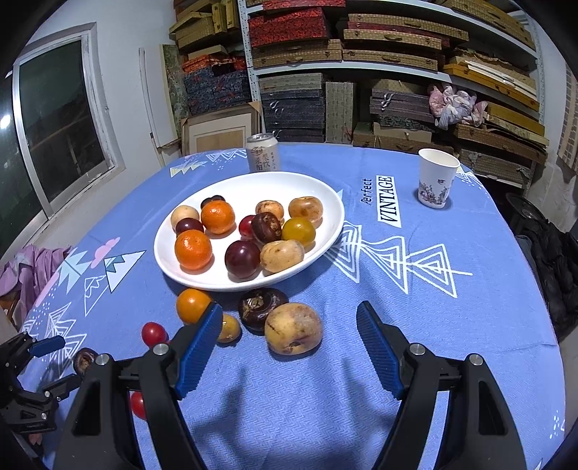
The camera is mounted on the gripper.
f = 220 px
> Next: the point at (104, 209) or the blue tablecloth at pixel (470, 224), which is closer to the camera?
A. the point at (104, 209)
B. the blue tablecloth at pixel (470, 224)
B.
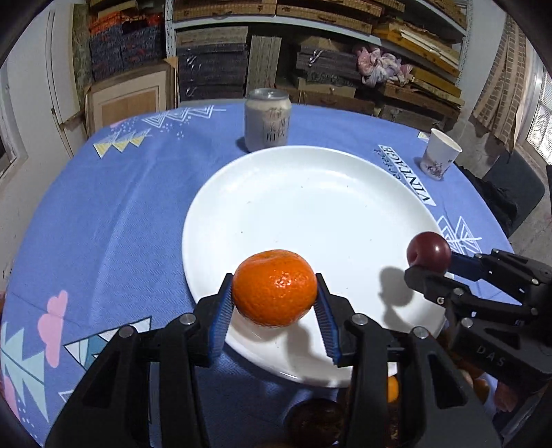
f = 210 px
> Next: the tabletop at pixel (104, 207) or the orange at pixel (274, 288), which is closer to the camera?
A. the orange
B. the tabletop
A.
